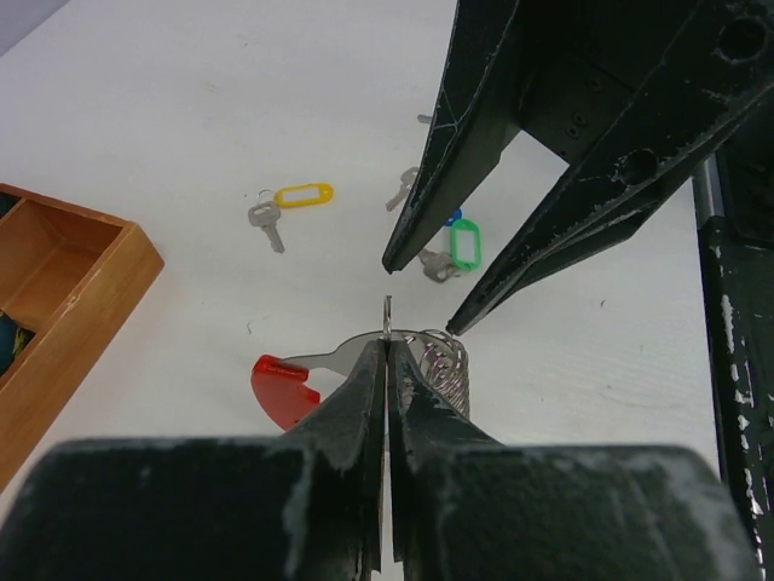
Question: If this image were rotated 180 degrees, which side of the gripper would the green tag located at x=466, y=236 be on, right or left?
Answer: Left

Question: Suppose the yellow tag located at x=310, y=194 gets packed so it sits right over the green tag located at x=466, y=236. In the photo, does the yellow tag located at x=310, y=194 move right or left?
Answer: Right

